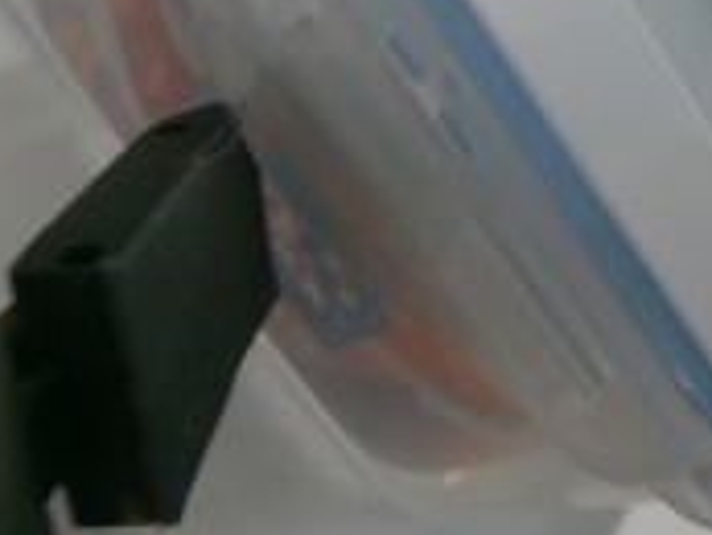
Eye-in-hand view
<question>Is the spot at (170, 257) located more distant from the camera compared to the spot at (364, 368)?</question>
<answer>Nope.</answer>
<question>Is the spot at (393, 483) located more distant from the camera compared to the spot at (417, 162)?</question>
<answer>Yep.</answer>
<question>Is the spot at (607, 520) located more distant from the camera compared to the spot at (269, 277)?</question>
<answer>Yep.</answer>
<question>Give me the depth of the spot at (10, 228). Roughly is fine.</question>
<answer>Around 5 inches.</answer>
